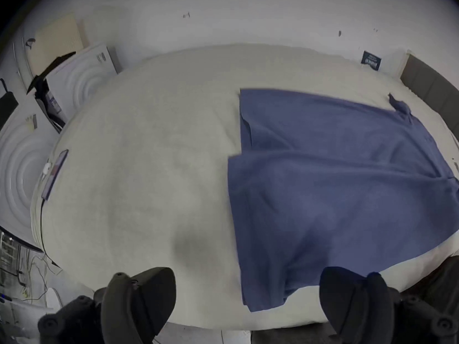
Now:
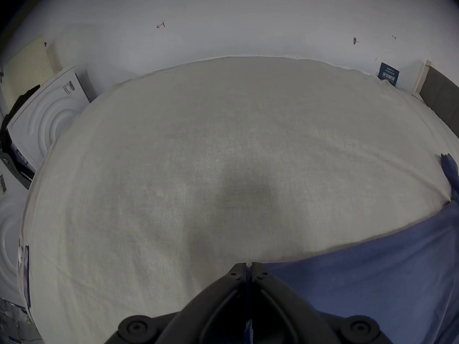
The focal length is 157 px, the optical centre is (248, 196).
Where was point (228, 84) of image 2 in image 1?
[263, 68]
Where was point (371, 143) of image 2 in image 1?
[338, 85]
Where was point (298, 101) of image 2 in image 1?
[296, 72]
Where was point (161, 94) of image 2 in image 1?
[232, 71]
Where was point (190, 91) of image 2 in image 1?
[246, 70]
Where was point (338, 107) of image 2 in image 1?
[318, 74]
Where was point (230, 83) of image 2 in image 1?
[263, 67]
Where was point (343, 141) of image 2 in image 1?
[320, 83]
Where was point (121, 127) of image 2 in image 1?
[218, 79]
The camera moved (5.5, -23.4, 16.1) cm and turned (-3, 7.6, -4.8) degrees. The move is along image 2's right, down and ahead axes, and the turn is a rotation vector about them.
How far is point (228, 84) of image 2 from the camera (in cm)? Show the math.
In image 1: (263, 68)
Lens distortion: too large to triangulate
Depth ≈ 17.6 cm
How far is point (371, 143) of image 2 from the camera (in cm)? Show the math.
In image 1: (338, 85)
Lens distortion: too large to triangulate
Depth ≈ 18.0 cm
